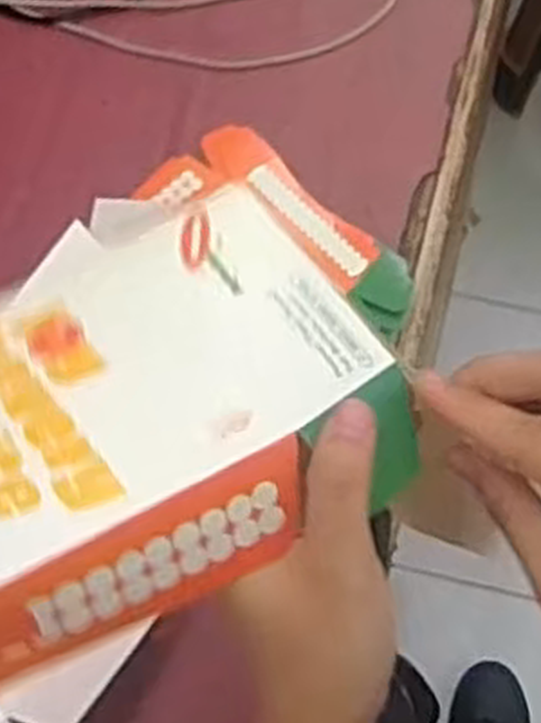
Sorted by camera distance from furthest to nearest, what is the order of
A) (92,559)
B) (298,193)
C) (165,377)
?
(298,193) → (165,377) → (92,559)

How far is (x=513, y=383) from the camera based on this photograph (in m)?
0.32

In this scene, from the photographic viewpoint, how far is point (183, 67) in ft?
2.51

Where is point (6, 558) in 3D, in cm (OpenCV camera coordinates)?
(-6.6, 4.9, 27.9)

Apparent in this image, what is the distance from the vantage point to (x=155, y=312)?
1.111 feet

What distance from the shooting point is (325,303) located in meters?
0.35

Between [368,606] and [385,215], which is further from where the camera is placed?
[385,215]

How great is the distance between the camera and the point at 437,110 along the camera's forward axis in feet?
2.44

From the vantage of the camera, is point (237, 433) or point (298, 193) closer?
point (237, 433)

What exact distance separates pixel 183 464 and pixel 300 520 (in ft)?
0.13

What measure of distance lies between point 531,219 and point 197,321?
1.49m

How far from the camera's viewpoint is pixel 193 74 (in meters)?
0.76

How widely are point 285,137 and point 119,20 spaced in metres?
0.15

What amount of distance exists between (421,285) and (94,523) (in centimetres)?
44.5

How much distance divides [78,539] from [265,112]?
518mm

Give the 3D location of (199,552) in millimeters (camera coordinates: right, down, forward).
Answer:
(-19, 52, 299)

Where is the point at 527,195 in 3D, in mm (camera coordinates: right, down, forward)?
(415, -268, 1732)

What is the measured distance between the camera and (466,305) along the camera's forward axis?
1.67 meters

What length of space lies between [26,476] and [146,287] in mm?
79

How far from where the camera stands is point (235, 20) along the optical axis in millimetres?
776

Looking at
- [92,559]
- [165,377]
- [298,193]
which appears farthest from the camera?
[298,193]

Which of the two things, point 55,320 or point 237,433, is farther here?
point 55,320

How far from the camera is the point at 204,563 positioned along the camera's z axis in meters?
0.30
